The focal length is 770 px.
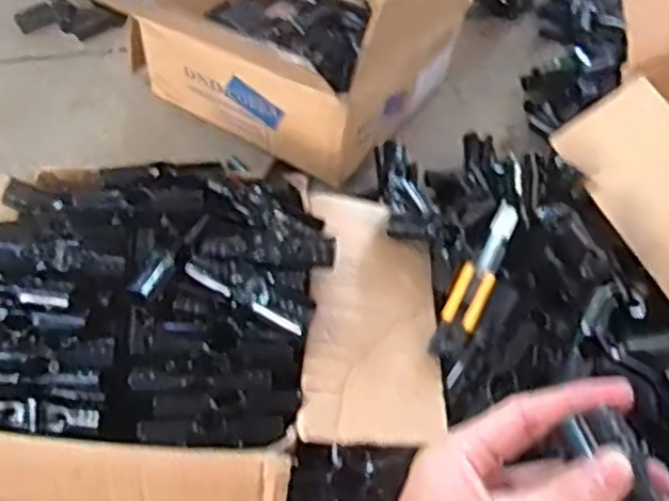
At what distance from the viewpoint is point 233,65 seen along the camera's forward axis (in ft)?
2.971

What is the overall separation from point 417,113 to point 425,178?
0.425 ft

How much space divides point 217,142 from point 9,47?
0.350 m

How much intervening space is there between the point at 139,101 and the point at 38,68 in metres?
0.149

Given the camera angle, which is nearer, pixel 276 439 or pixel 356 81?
pixel 276 439

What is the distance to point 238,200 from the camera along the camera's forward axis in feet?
2.618

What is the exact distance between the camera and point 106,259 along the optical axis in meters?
0.736

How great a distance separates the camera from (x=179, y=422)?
693mm

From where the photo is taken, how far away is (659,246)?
878mm

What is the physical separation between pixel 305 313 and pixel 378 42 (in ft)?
0.961

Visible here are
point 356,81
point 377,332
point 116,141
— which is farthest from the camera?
point 116,141

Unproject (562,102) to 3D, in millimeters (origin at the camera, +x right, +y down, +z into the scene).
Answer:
(307, -201, 1040)

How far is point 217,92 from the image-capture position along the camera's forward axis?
92.3 cm

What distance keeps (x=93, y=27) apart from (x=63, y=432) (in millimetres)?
636

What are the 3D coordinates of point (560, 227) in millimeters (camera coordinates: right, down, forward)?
(242, -26, 841)

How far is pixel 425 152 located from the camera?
3.310ft

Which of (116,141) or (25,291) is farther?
(116,141)

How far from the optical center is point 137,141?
1030mm

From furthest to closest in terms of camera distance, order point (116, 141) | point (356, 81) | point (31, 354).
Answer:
point (116, 141), point (356, 81), point (31, 354)

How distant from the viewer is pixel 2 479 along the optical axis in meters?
0.721

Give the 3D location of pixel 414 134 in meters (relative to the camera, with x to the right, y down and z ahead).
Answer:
(0.106, -0.156, 1.026)

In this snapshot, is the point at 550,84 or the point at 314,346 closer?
the point at 314,346

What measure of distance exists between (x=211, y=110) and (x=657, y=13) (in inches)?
21.40
